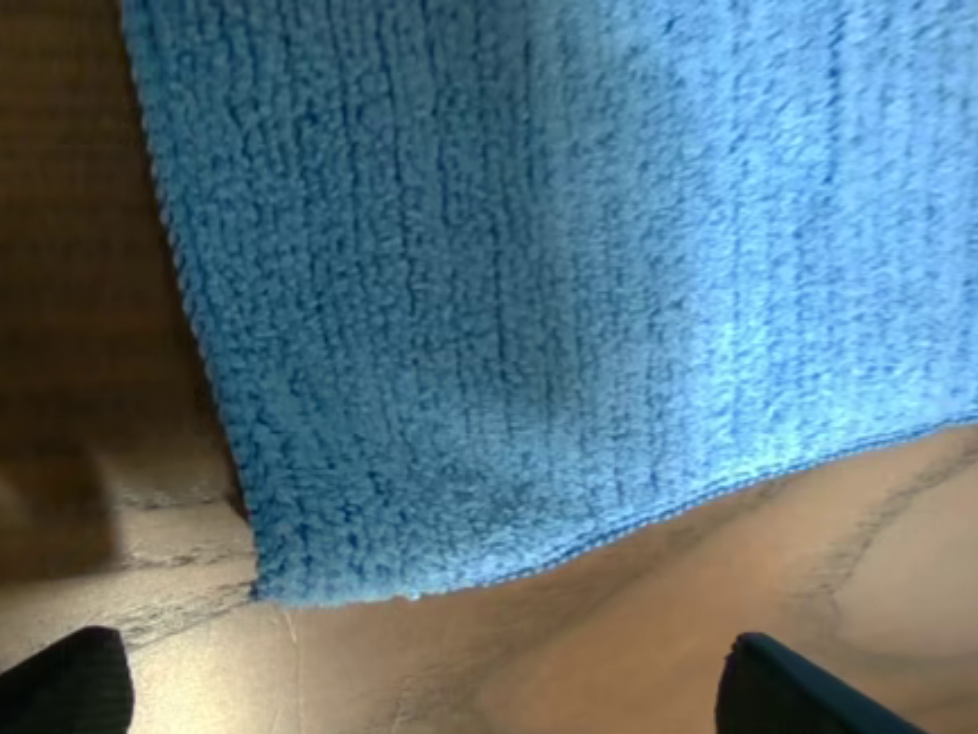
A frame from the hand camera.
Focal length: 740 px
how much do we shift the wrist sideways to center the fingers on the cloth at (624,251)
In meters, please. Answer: 0.037 to the right
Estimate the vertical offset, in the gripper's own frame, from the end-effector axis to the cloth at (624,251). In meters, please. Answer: 0.040 up
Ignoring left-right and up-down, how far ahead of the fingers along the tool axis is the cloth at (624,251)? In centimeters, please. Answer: 5.6
